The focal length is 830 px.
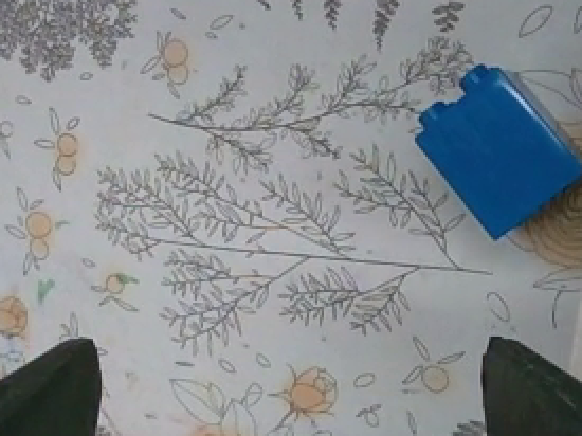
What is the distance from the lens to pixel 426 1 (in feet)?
0.886

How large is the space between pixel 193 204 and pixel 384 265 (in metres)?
0.077

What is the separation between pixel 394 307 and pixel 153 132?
11.2 centimetres

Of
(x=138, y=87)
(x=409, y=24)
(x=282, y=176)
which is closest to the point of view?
(x=409, y=24)

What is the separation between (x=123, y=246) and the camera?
12.87 inches

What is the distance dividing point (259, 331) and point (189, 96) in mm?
90

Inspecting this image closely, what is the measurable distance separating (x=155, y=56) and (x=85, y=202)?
0.215ft

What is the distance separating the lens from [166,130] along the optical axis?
1.030ft

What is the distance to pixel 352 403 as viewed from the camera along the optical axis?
0.966 ft

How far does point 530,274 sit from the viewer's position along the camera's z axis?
26.5 cm

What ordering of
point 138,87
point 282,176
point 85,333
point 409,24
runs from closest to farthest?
point 409,24 < point 282,176 < point 138,87 < point 85,333

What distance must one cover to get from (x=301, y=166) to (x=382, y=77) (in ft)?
0.137

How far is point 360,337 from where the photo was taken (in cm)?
29.0

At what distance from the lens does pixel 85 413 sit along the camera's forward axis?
0.457ft

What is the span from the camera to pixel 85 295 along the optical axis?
1.106 feet

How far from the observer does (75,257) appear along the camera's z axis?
1.106 feet

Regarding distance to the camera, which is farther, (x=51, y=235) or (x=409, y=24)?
(x=51, y=235)

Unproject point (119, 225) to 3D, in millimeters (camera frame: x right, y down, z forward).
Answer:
(-67, 3, 327)

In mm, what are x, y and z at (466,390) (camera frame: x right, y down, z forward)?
(59, 58, 277)

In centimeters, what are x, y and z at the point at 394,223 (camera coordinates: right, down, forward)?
(3.5, 0.2, 28.2)

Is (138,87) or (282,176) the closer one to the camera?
(282,176)

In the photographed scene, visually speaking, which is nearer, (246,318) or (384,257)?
(384,257)

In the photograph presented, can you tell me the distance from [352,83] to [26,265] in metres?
0.160
